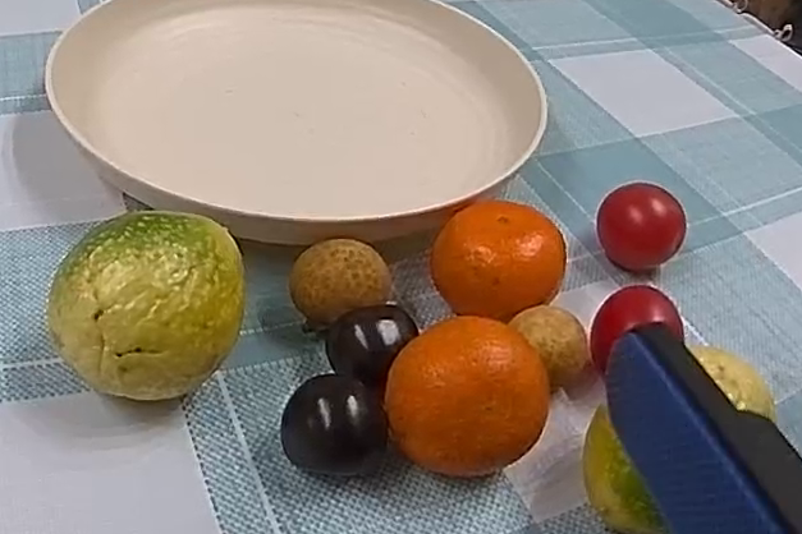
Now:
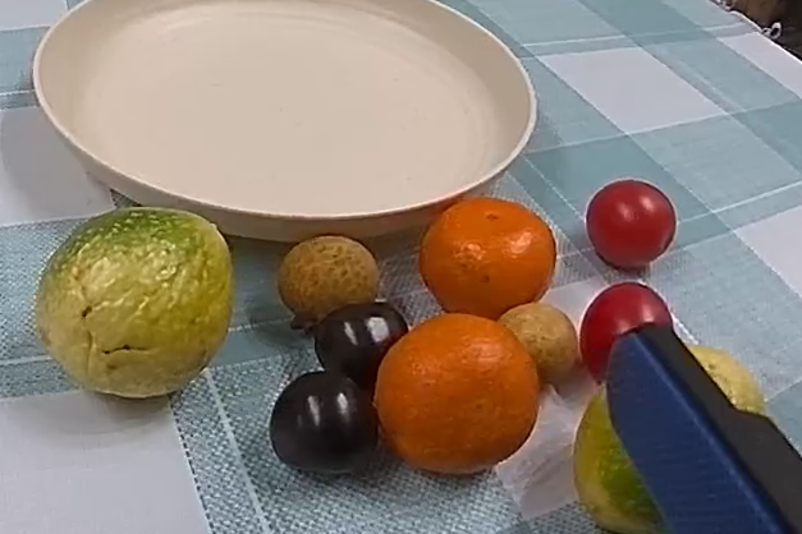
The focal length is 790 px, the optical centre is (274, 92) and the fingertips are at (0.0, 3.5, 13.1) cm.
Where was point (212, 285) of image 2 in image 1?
[224, 288]
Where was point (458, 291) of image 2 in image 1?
[469, 294]
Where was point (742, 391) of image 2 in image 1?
[750, 393]
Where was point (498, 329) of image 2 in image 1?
[509, 332]
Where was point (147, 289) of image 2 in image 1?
[159, 292]
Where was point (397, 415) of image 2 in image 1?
[407, 418]
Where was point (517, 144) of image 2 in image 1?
[528, 148]
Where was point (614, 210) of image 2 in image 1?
[624, 212]
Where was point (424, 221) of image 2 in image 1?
[435, 224]
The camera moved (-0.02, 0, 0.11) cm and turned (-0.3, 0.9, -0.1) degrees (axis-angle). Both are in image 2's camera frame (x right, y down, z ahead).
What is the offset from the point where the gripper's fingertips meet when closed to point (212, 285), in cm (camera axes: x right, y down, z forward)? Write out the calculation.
Same point in image 1: (224, 288)
Lens distortion: small
Without the rotation = (224, 288) rotated by (0.3, -0.9, 0.1) degrees = (211, 284)
Shift in x = 211 − 212 = -1 px, too small to triangulate
Depth ≈ 19.0 cm
Right of the camera ≈ -1.5 cm
Down from the camera ≈ 4.8 cm
From the fingertips = (right, down, depth) − fingertips = (-1.5, 4.8, 19.0) − (0.0, 3.5, 13.1) = (-1.5, 1.3, 5.9) cm
Would closing now pinch that exact spot? no
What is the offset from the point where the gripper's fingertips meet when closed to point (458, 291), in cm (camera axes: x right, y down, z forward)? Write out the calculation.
Same point in image 1: (469, 294)
Lens distortion: small
Without the rotation = (469, 294) rotated by (0.3, -0.9, 0.1) degrees = (455, 289)
Shift in x = 455 − 458 = -3 px, too small to triangulate
Depth ≈ 21.9 cm
Right of the camera ≈ 5.3 cm
Down from the camera ≈ 5.8 cm
From the fingertips = (right, down, depth) − fingertips = (5.3, 5.8, 21.9) − (0.0, 3.5, 13.1) = (5.3, 2.3, 8.8) cm
Would closing now pinch that exact spot? no
